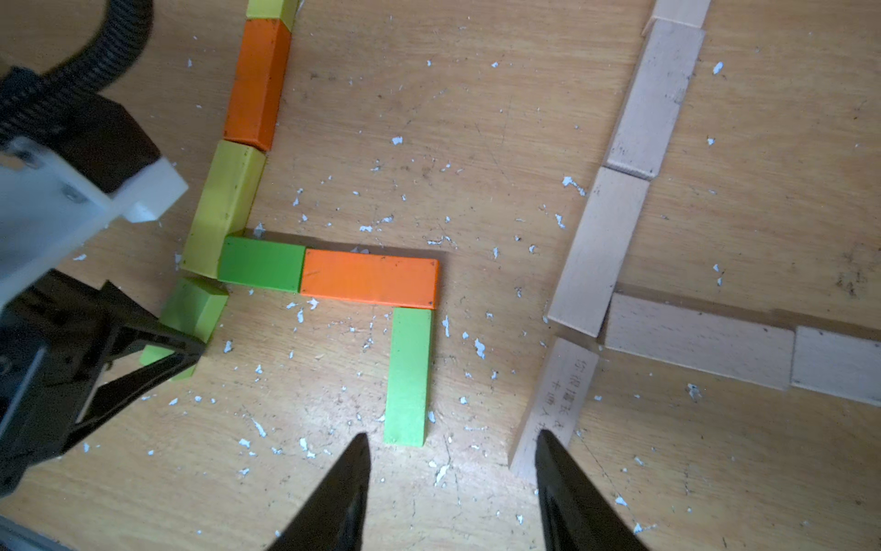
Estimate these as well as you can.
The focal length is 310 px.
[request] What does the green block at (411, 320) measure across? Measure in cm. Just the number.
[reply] 2.4
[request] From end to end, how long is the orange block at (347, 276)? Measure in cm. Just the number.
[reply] 8.9
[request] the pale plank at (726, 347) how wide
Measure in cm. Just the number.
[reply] 2.9
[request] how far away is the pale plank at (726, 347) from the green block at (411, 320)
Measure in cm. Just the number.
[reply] 17.2
